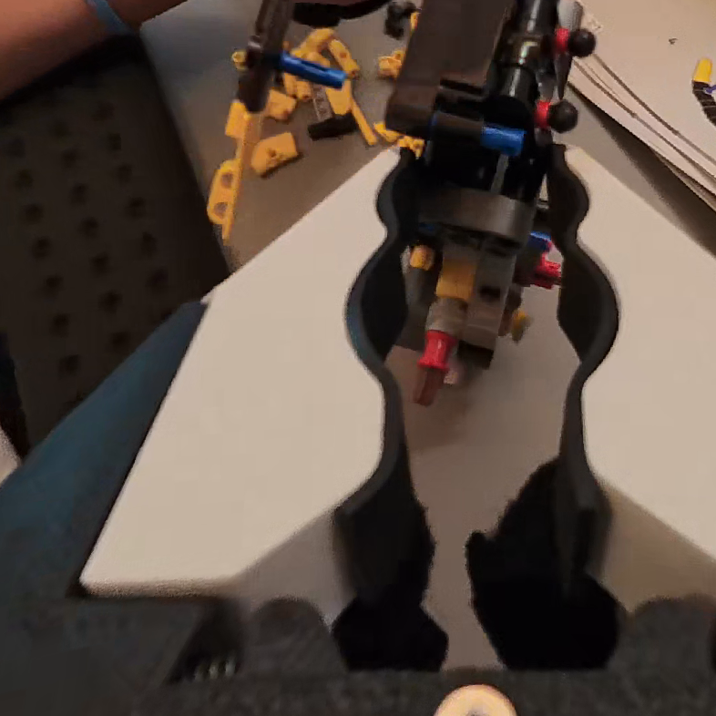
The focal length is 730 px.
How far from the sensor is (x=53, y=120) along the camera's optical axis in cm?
39.9

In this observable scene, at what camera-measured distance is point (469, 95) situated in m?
0.120

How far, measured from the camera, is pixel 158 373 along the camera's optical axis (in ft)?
0.297

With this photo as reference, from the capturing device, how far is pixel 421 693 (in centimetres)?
5.7

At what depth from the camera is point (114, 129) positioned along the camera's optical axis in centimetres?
38.9

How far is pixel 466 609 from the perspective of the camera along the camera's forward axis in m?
0.317

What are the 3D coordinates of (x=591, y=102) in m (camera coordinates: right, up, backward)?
(0.126, 0.138, -0.368)

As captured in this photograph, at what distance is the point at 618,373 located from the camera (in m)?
0.081

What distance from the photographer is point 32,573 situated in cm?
7.4

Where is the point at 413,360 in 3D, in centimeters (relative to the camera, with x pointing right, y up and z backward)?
(2.7, 0.0, -34.8)

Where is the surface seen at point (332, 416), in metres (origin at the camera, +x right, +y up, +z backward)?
(-0.002, -0.006, -0.082)

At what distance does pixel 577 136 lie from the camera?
14.32 inches
